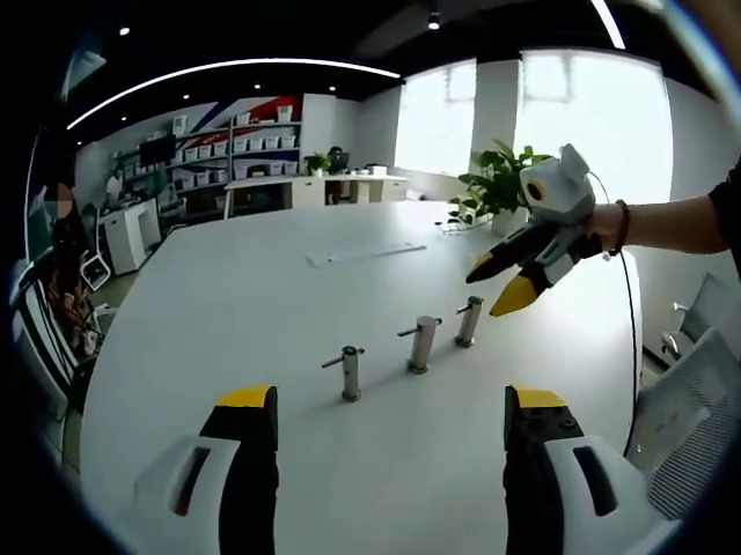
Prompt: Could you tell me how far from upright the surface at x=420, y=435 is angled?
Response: 90 deg

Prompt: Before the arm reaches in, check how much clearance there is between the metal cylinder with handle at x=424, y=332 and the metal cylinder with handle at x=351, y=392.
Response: 4 centimeters

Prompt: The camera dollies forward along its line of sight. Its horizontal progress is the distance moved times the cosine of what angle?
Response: 27 deg

